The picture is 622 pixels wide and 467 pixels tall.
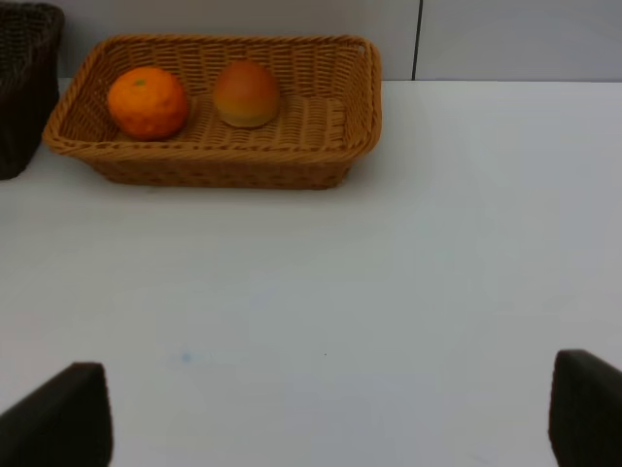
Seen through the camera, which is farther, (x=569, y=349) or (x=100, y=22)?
(x=100, y=22)

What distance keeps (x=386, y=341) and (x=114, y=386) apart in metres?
0.197

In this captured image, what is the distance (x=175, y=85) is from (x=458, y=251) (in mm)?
312

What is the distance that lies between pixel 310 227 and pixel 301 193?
0.147ft

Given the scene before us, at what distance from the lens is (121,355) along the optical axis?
437mm

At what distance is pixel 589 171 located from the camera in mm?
556

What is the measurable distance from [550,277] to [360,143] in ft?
0.615

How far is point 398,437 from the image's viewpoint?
1.276 ft

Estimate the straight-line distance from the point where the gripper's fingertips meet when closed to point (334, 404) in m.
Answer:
0.298

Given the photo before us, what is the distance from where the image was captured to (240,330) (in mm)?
449

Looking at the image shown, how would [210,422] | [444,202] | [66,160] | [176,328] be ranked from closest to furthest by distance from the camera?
[210,422], [176,328], [444,202], [66,160]

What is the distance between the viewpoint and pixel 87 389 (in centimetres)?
10.9

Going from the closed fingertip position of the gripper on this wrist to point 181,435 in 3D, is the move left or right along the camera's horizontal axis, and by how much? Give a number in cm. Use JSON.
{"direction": "left", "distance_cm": 9.0}

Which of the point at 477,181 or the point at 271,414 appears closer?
the point at 271,414

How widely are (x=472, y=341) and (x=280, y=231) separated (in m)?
0.186

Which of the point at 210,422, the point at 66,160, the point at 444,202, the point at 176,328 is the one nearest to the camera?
the point at 210,422

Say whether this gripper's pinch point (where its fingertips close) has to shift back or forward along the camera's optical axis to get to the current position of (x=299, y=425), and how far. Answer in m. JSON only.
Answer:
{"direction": "forward", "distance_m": 0.276}

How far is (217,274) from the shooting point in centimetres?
48.6

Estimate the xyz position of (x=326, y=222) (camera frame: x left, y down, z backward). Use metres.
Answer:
(-0.011, -0.011, -0.523)

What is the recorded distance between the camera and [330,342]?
43.9 cm

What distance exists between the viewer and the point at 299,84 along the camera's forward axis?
63.5cm

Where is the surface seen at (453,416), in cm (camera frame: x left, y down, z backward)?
(-9.3, 12.1, -39.7)

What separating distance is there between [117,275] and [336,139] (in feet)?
0.804

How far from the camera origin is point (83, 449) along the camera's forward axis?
0.107 metres

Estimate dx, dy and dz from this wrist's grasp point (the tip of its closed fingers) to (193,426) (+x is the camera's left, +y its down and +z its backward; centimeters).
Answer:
(8.2, 9.8, -27.8)

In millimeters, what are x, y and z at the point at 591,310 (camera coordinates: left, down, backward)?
(-209, 57, -451)
